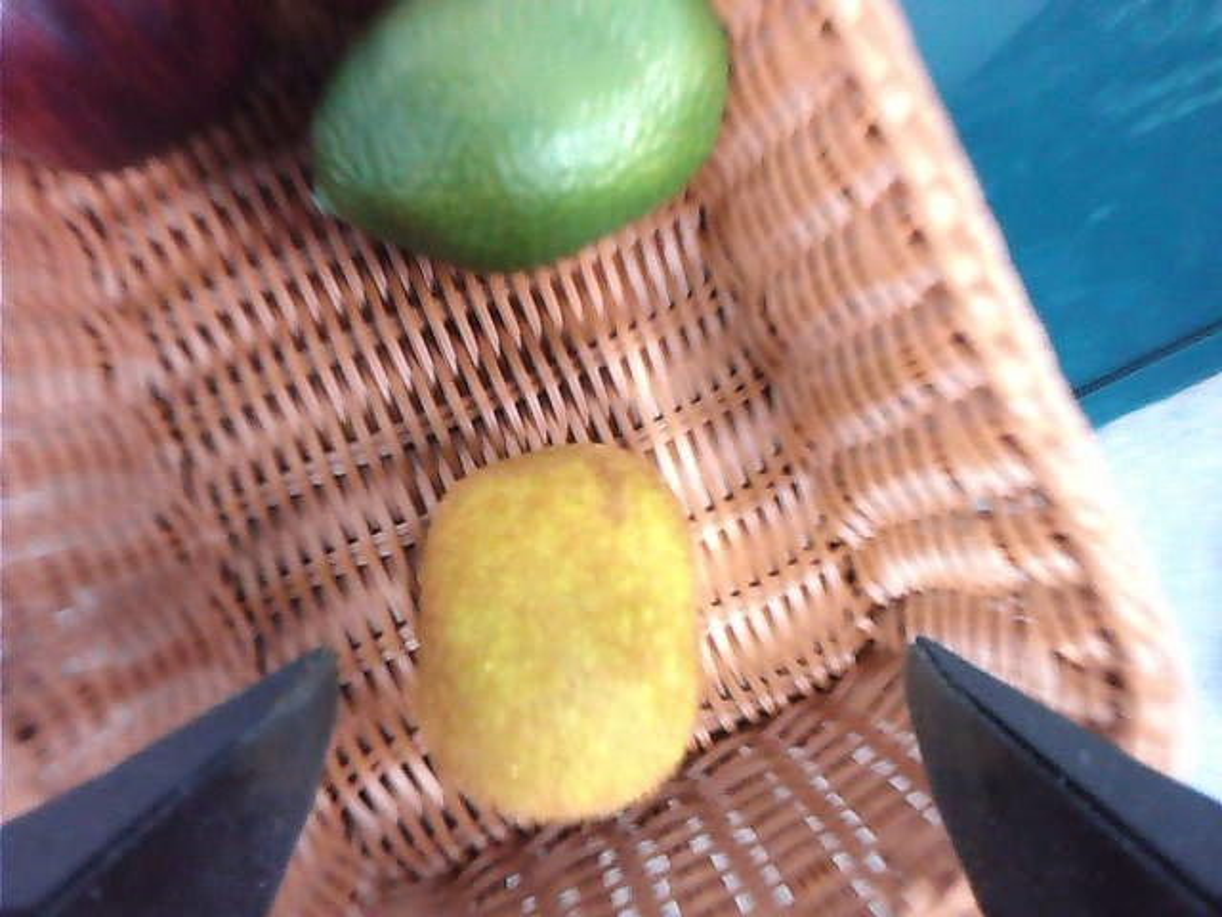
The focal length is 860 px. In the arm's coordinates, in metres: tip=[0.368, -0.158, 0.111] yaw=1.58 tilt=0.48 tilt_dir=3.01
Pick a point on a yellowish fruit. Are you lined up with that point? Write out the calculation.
Yellowish fruit: at (558, 627)
Where the gripper would land: (619, 649)
Error right in the image ≈ -0.011 m
Error up in the image ≈ 0.003 m
Image right, in the arm's axes = (cos(yaw), sin(yaw)) = (cos(1.58), sin(1.58)) = (-0.009, 1.000)
Image up, in the arm's axes = (-sin(yaw), cos(yaw)) = (-1.000, -0.009)
Move = error right × image right + error up × image up = -0.011 × (-0.009, 1.000) + 0.003 × (-1.000, -0.009) = (-0.003, -0.011) m
Target = tip + move = (0.368, -0.158) + (-0.003, -0.011) = (0.365, -0.169) m
Length of the move = √((-0.003)² + (-0.011)²) = 0.011 m
Lined up (within 0.02 m)? 0.011 < 0.02, so yes
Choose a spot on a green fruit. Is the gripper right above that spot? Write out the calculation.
Green fruit: at (520, 125)
Where the gripper would land: (619, 649)
Error right in the image ≈ -0.018 m
Error up in the image ≈ 0.091 m
Image right, in the arm's axes = (cos(yaw), sin(yaw)) = (cos(1.58), sin(1.58)) = (-0.009, 1.000)
Image up, in the arm's axes = (-sin(yaw), cos(yaw)) = (-1.000, -0.009)
Move = error right × image right + error up × image up = -0.018 × (-0.009, 1.000) + 0.091 × (-1.000, -0.009) = (-0.091, -0.019) m
Target = tip + move = (0.368, -0.158) + (-0.091, -0.019) = (0.277, -0.177) m
Length of the move = √((-0.091)² + (-0.019)²) = 0.093 m
Lined up (within 0.02 m)? 0.093 ≥ 0.02, so no
